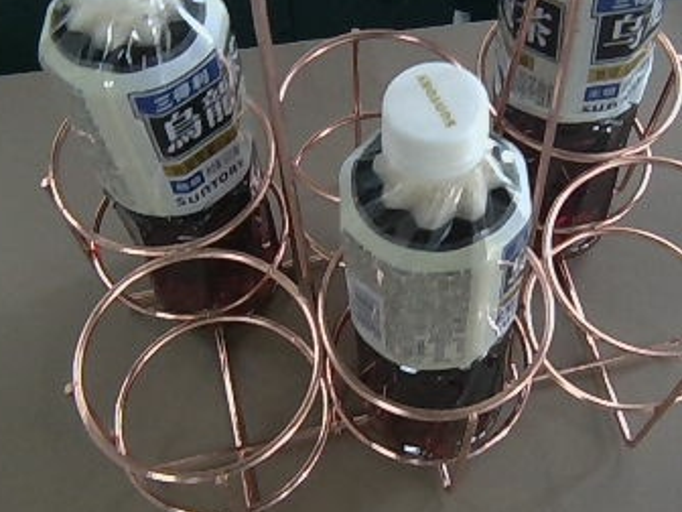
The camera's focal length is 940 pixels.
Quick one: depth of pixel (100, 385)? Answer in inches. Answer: 18.1 inches
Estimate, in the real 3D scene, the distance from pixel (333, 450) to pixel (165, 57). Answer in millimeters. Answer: 206 millimeters
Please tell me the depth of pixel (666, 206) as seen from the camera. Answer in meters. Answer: 0.496 meters
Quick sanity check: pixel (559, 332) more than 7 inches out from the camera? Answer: yes
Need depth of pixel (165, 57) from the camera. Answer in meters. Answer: 0.316 meters
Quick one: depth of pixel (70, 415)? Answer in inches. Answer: 17.8 inches
